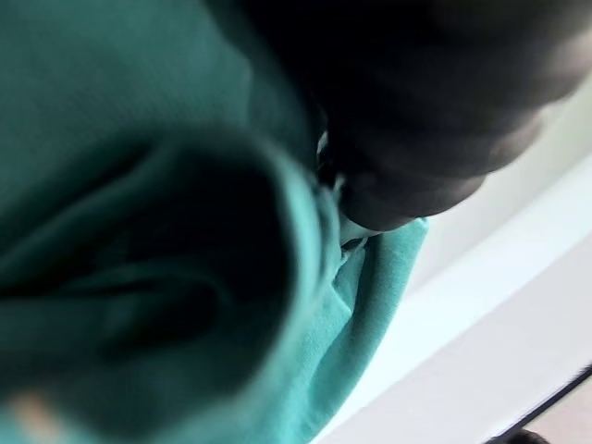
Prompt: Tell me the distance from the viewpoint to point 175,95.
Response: 6.0 centimetres.

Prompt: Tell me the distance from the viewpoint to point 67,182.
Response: 6.1 centimetres.

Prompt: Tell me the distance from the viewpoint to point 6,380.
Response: 6.3 centimetres.

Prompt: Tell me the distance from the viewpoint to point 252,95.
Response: 6.8 centimetres.

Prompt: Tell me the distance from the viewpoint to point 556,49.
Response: 5.7 centimetres.

